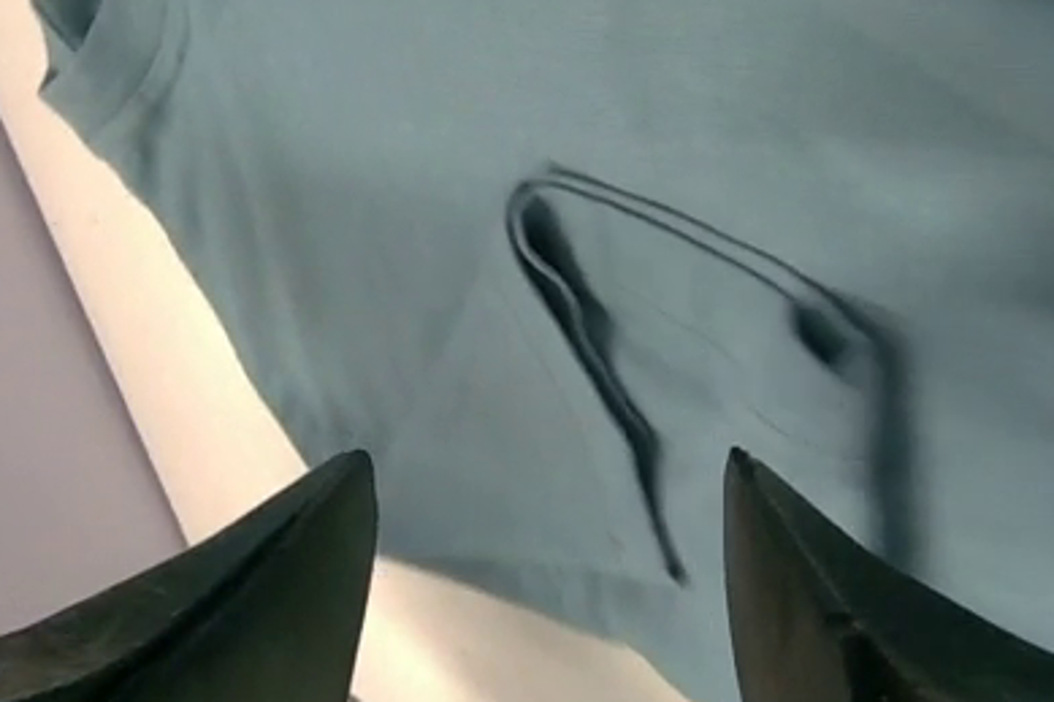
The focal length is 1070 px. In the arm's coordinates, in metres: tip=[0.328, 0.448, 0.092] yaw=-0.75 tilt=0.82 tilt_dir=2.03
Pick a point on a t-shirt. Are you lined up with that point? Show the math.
T-shirt: at (900, 101)
Where the gripper would land if lowered straight down: (814, 304)
Offset right in the image ≈ 0.011 m
Offset up in the image ≈ 0.041 m
Image right, in the arm's axes = (cos(yaw), sin(yaw)) = (cos(-0.75), sin(-0.75)) = (0.732, -0.682)
Image up, in the arm's axes = (-sin(yaw), cos(yaw)) = (0.682, 0.732)
Move = offset right × image right + offset up × image up = 0.011 × (0.732, -0.682) + 0.041 × (0.682, 0.732) = (0.036, 0.023) m
Goal = tip + move = (0.328, 0.448) + (0.036, 0.023) = (0.364, 0.471) m
Distance to move = √(0.036² + 0.023²) = 0.043 m
Lined up (within 0.02 m)? 0.043 ≥ 0.02, so no
